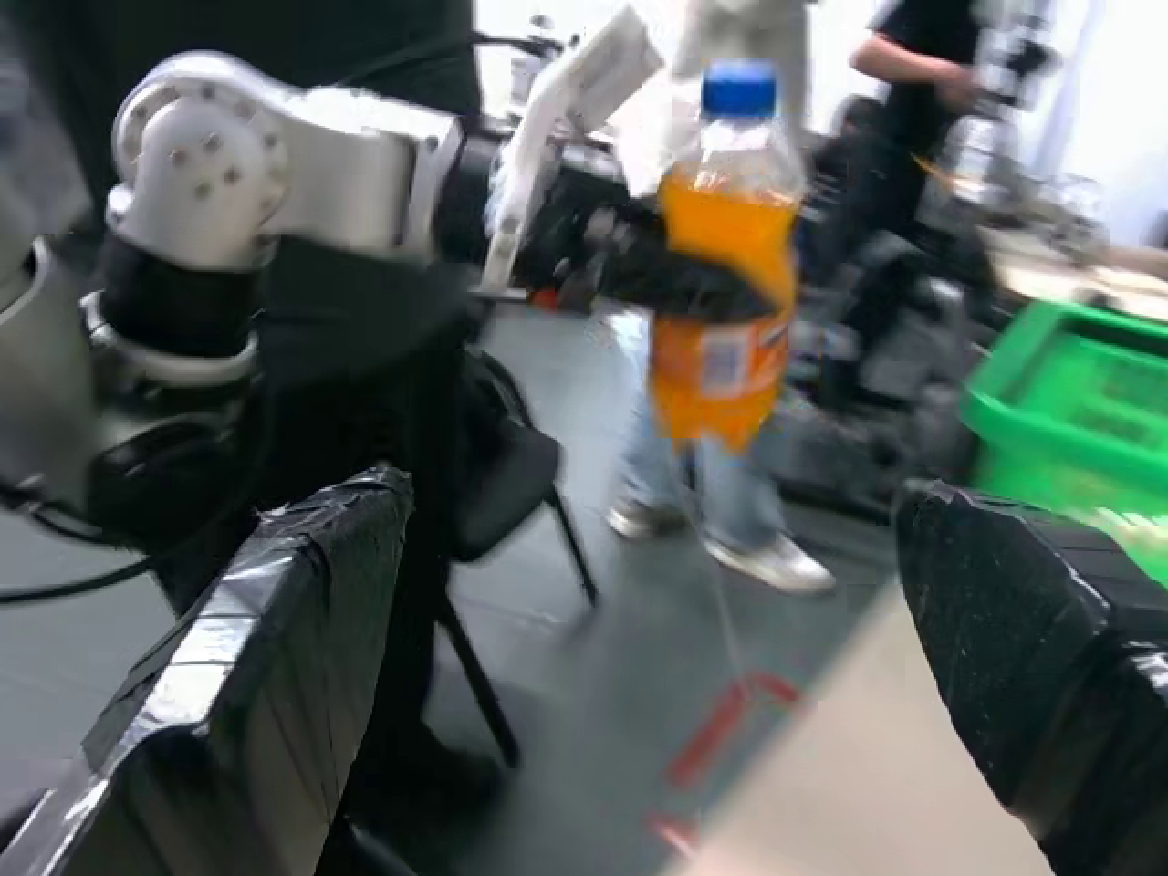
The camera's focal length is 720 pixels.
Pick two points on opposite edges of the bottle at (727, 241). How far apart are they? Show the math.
Actual size ≈ 16.5 cm
Endpoints: (710, 436), (744, 62)
Size in the image = √((744 - 710)² + (436 - 62)²) = 376 px
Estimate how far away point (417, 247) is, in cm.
31.4
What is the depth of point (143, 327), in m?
0.30
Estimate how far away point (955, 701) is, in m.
0.09
